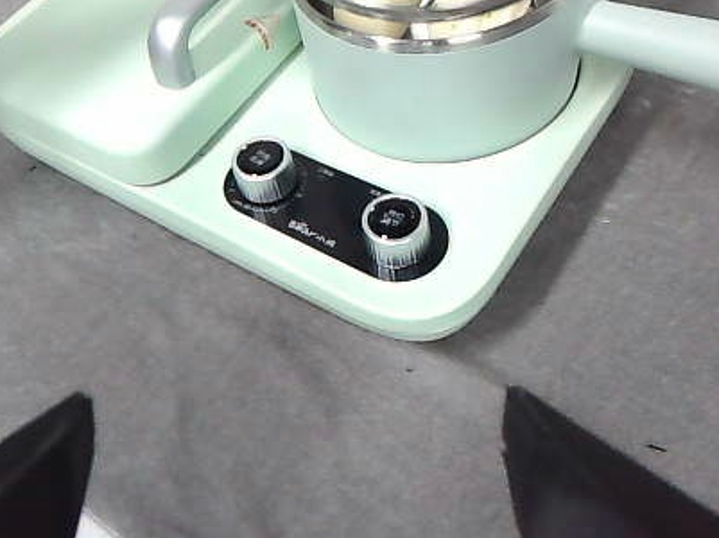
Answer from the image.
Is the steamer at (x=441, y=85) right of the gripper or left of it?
Right.
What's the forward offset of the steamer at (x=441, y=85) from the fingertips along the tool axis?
Around 29.0 centimeters.
